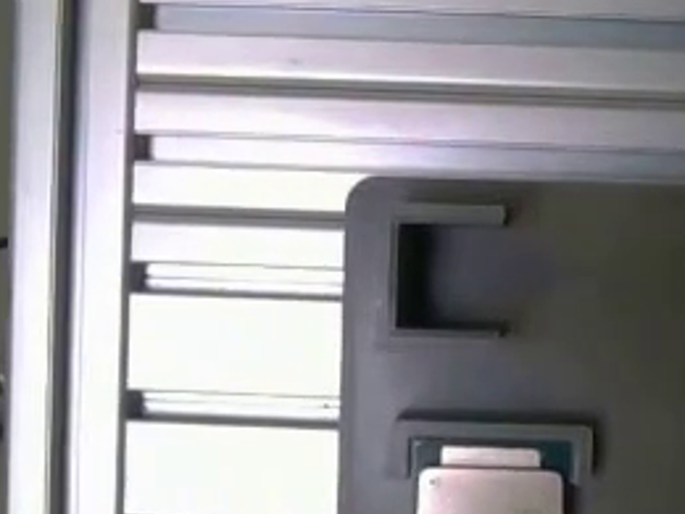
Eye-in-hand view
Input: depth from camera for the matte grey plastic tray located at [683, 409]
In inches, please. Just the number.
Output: 11.8
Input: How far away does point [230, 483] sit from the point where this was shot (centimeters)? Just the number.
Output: 32.7
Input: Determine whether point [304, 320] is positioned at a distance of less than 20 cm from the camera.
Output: nope
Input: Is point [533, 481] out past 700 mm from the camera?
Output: nope
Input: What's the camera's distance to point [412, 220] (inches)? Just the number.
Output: 10.9
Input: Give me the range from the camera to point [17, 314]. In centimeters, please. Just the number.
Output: 33.4
